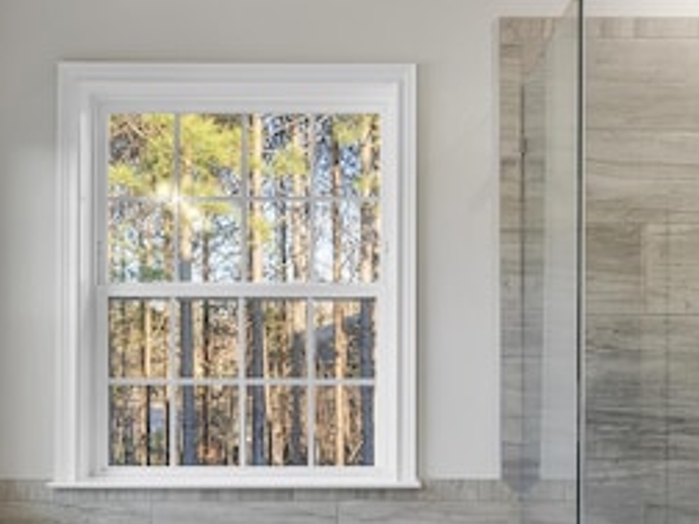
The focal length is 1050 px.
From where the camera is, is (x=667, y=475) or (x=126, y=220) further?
(x=126, y=220)

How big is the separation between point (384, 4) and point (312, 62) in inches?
11.2

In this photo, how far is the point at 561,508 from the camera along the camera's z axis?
257 centimetres

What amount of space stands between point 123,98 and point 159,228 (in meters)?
0.41

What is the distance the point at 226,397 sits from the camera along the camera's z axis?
3307 millimetres

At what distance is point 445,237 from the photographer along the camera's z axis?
322 cm

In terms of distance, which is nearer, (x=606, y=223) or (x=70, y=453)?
(x=606, y=223)

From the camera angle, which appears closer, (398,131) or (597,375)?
(597,375)

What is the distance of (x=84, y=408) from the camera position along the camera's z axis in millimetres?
3230

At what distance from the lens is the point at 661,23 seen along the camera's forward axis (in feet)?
8.82

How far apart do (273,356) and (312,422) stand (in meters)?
0.24

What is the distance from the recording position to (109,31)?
3.28 meters

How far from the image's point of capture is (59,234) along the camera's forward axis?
10.6ft

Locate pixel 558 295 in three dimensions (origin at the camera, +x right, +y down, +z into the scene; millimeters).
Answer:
(531, 86, 2654)

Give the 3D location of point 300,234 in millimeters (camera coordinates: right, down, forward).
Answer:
(-151, -84, 3324)

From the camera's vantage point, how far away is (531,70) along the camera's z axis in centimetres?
315

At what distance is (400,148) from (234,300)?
0.70m

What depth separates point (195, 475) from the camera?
3.25 meters

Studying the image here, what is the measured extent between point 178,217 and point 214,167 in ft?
0.63

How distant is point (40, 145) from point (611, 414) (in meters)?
1.88

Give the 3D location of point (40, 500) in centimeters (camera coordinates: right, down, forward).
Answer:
(-95, 73, 321)
